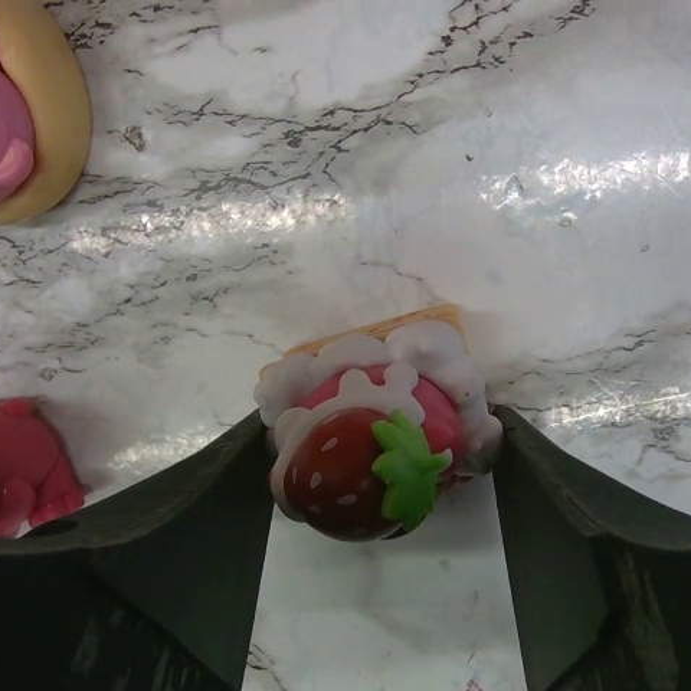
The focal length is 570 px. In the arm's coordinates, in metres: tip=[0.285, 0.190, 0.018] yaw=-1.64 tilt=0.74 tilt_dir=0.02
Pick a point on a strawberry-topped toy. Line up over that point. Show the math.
Strawberry-topped toy: at (377, 416)
Going straight down, the gripper lands at: (385, 423)
Error right in the picture ≈ 0.004 m
Error up in the picture ≈ 0.013 m
Picture right, in the arm's axes = (cos(yaw), sin(yaw)) = (cos(-1.64), sin(-1.64)) = (-0.069, -0.998)
Picture up, in the arm's axes = (-sin(yaw), cos(yaw)) = (0.998, -0.069)
Move = error right × picture right + error up × picture up = 0.004 × (-0.069, -0.998) + 0.013 × (0.998, -0.069) = (0.013, -0.005) m
Goal = tip + move = (0.285, 0.190) + (0.013, -0.005) = (0.298, 0.185) m
Length of the move = √(0.013² + (-0.005)²) = 0.014 m
Lined up already (within 0.02 m)? 0.014 < 0.02, so yes
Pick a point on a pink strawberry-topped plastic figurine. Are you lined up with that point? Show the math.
Pink strawberry-topped plastic figurine: at (9, 475)
Going straight down, the gripper lands at: (385, 423)
Error right in the picture ≈ -0.093 m
Error up in the picture ≈ -0.009 m
Picture right, in the arm's axes = (cos(yaw), sin(yaw)) = (cos(-1.64), sin(-1.64)) = (-0.069, -0.998)
Picture up, in the arm's axes = (-sin(yaw), cos(yaw)) = (0.998, -0.069)
Move = error right × picture right + error up × picture up = -0.093 × (-0.069, -0.998) + (-0.009) × (0.998, -0.069) = (-0.003, 0.093) m
Goal = tip + move = (0.285, 0.190) + (-0.003, 0.093) = (0.282, 0.283) m
Length of the move = √((-0.003)² + 0.093²) = 0.093 m
Lined up (within 0.02 m)? 0.093 ≥ 0.02, so no
